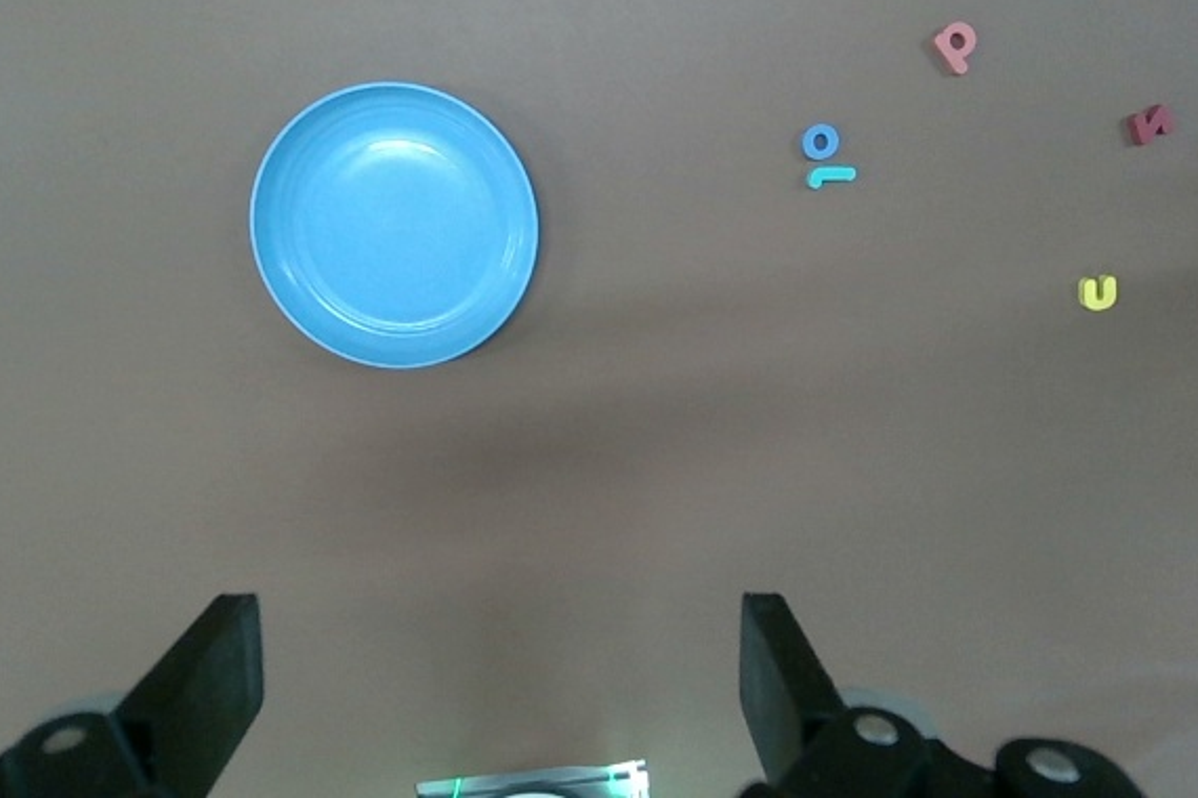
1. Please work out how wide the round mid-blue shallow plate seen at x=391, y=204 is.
The span of the round mid-blue shallow plate seen at x=391, y=204 from edge to edge is 19.6 cm.
